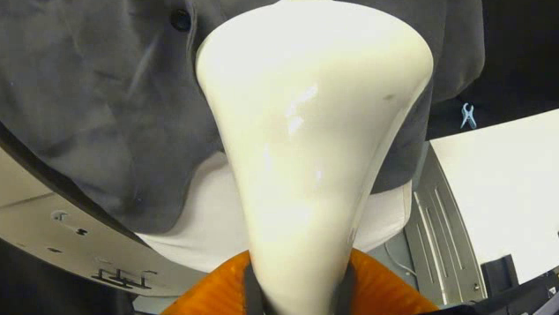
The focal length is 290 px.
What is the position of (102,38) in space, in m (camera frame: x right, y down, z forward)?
(-0.126, -0.091, 0.157)

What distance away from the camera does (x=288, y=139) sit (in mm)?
106

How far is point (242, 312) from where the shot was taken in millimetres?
88

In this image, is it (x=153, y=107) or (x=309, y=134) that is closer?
(x=309, y=134)

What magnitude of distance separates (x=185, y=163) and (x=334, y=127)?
0.565 feet

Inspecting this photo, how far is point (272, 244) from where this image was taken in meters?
0.11

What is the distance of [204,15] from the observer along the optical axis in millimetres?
151

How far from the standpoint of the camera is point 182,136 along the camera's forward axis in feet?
0.72

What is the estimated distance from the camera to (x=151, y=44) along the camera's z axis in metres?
0.16

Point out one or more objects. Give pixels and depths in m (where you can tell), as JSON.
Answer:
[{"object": "pale panel", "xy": [18, 193]}, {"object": "small blue clip", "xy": [466, 115], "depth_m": 1.236}, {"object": "white garment steamer", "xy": [304, 157], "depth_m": 0.106}, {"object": "white tabletop", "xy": [530, 183], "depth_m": 0.455}]

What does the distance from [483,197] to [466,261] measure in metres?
0.15

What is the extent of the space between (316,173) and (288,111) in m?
0.03

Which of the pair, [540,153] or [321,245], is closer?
[321,245]

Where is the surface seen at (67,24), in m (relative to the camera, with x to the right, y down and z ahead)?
(-0.159, -0.105, 0.145)

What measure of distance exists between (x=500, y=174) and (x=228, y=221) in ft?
1.82

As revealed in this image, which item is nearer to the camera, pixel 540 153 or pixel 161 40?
pixel 161 40

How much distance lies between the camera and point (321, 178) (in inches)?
4.15

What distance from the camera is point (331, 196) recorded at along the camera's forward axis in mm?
106
